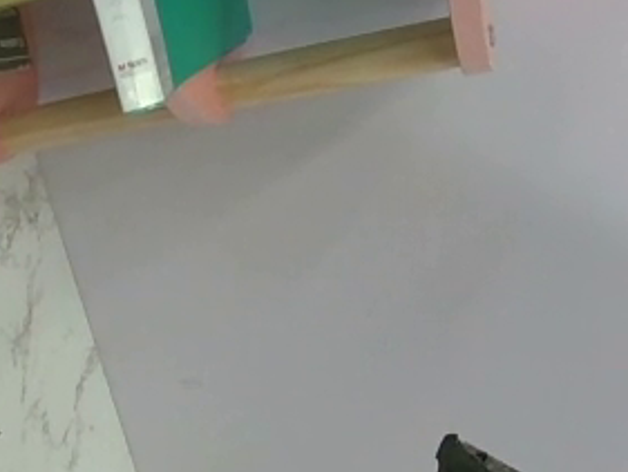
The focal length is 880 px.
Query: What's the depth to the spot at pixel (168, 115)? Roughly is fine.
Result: 22 in.
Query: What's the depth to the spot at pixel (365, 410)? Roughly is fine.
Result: 29 in.
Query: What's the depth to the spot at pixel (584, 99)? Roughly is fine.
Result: 25 in.
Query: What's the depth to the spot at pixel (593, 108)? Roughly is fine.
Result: 25 in.
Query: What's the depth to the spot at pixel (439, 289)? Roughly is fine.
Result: 27 in.
